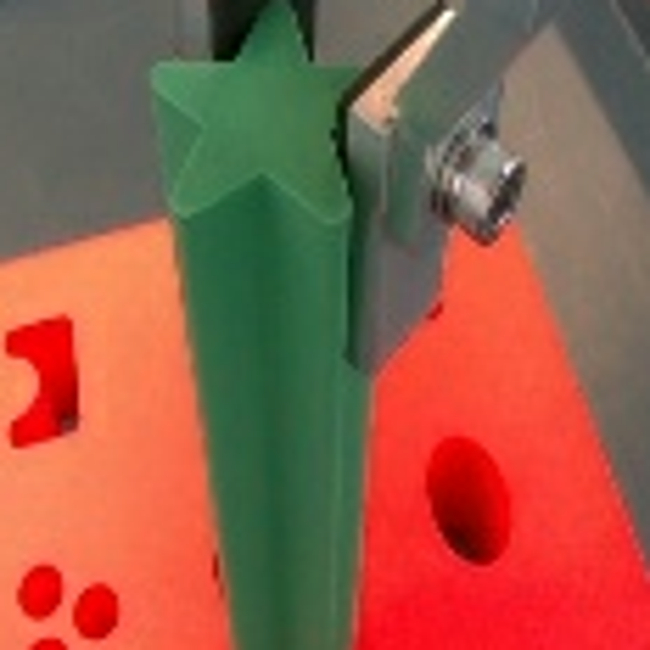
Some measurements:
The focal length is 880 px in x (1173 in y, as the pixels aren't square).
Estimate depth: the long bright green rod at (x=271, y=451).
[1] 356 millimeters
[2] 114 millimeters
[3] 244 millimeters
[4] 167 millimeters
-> [4]
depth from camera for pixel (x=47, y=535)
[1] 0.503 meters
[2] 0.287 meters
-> [2]
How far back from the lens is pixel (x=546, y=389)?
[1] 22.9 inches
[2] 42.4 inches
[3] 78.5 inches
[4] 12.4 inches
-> [4]
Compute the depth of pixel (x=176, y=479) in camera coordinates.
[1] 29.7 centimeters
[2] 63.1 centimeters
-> [1]
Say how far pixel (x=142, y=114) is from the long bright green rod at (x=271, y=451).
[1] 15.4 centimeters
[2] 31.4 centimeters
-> [2]
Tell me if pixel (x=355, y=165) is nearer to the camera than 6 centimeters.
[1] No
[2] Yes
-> [1]
